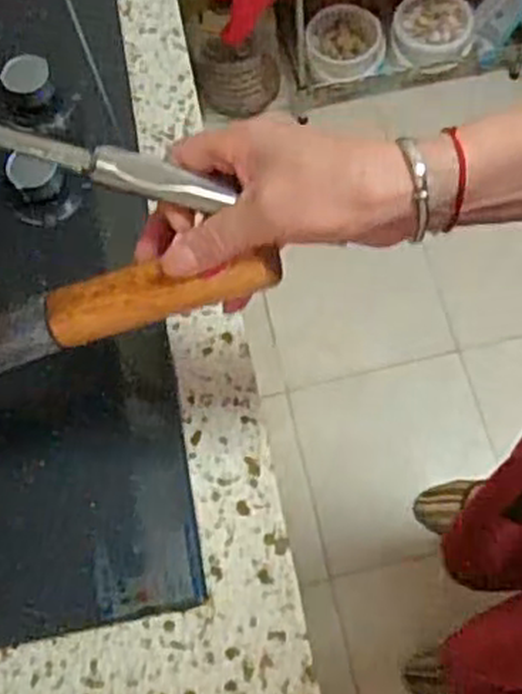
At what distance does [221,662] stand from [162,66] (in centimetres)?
47.0

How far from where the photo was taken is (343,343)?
1.421 metres

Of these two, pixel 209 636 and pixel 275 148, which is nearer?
pixel 275 148

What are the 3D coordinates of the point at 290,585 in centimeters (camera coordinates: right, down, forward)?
(2.0, 15.2, 57.3)

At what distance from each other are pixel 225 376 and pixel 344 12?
1122 millimetres

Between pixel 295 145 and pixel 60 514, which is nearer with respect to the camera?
pixel 295 145

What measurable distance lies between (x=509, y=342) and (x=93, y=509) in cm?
99.6

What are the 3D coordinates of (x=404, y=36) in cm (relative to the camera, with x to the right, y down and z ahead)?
(26.9, -58.0, 150.7)

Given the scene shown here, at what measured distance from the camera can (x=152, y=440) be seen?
598 millimetres

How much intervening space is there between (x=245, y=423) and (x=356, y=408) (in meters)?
0.859

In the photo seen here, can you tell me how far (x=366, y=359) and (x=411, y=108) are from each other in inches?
22.02

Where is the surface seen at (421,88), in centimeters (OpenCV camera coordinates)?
(31.8, -51.0, 160.9)

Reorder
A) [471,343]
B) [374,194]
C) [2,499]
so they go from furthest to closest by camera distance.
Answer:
1. [471,343]
2. [2,499]
3. [374,194]

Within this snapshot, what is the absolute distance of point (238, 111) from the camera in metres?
1.532

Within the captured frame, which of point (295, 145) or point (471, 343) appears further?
point (471, 343)

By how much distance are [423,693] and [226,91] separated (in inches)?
40.10

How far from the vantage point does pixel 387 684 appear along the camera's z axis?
1237mm

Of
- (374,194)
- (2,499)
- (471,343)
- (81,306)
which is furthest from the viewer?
(471,343)

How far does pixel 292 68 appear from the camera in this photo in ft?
4.941

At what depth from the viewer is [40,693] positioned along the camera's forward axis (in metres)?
0.561

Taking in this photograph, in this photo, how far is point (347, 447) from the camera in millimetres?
1445

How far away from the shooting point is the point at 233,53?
4.729 ft

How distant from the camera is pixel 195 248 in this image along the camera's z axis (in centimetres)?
39.2
